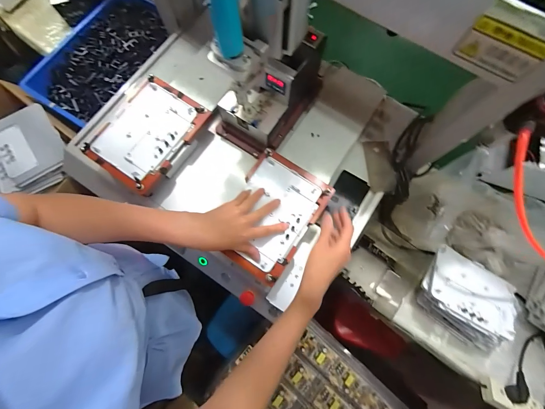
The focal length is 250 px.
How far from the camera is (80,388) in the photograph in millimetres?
201

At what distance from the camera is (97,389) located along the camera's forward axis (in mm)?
209

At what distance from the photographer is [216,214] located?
0.406m

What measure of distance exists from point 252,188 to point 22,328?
34.8cm

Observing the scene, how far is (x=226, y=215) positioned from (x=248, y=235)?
0.165 feet

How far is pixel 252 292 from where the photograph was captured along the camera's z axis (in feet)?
1.658

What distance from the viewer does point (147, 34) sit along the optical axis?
737mm

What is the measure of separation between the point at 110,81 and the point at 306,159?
1.988 ft

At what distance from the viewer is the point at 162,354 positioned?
0.434 meters

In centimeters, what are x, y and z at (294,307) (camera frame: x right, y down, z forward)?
(3.5, 16.7, 41.0)

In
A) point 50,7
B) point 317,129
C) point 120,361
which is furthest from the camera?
point 50,7

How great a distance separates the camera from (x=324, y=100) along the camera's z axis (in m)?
0.613

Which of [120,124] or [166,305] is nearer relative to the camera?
[166,305]

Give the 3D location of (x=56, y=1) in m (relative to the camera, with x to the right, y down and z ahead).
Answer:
(-0.638, -0.601, 0.747)

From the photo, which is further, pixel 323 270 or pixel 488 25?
pixel 323 270

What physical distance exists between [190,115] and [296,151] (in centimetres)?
23.2

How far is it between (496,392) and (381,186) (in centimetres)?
51.0

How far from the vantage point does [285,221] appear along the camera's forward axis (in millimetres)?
480

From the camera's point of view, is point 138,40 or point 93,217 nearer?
point 93,217

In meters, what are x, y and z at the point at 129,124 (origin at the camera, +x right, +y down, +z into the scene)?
(-0.289, -0.162, 0.512)

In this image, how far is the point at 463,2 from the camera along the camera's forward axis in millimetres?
366

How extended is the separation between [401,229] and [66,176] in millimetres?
831

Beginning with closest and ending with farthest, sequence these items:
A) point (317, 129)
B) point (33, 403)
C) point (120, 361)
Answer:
point (33, 403)
point (120, 361)
point (317, 129)
